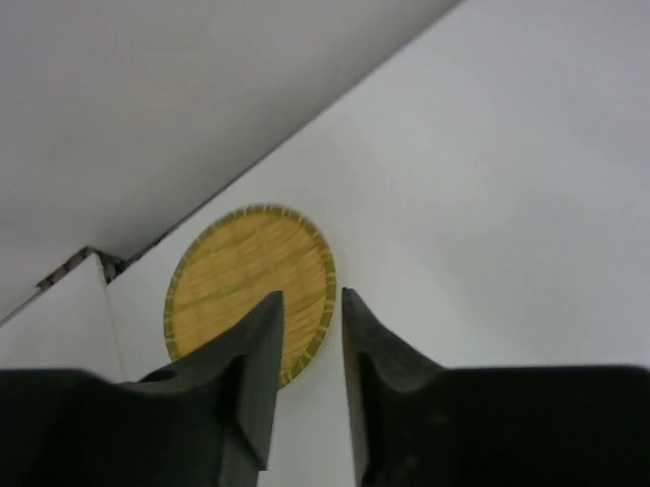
Say the depth of pixel (547, 66). I need it in millimeters. Tell me briefly.
Pixel (547, 66) is at a depth of 356 millimetres.
What is the depth value of pixel (341, 71)? I need it in millimeters. Tell me briefly.
Pixel (341, 71) sits 445 millimetres from the camera.
How far is pixel (66, 114) from where the picture was taken? I need it in millimeters. Tell me briefly.
Looking through the camera, pixel (66, 114) is about 350 millimetres away.
What is the distance between pixel (34, 351) and pixel (131, 341), measured point to point? I need it in millimeters. Tell me briefly.
The direct distance between pixel (34, 351) and pixel (131, 341) works out to 150 millimetres.
Quick one: depth of pixel (131, 341)? I need it in millimeters. Tell me briefly.
From the lens, pixel (131, 341) is about 422 millimetres away.
Range to pixel (78, 255)? I need it in millimeters. Tell me briefly.
Pixel (78, 255) has a depth from the camera of 476 millimetres.
Estimate how far pixel (341, 71) lies from pixel (547, 66) in the physical scene. I need it in millimeters. Tell me briefly.
The distance from pixel (547, 66) to pixel (341, 71) is 205 millimetres.
Pixel (224, 208) — depth? I need it in millimeters. Tell me briefly.
The range from the camera to pixel (224, 208) is 442 millimetres.
